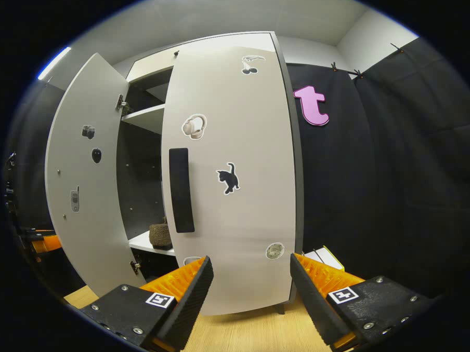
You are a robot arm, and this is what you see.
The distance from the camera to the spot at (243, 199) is 36 centimetres.
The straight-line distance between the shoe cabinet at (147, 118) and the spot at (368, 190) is 121 centimetres.
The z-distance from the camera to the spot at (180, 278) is 10 centimetres.
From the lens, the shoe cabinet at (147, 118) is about 51 centimetres away.
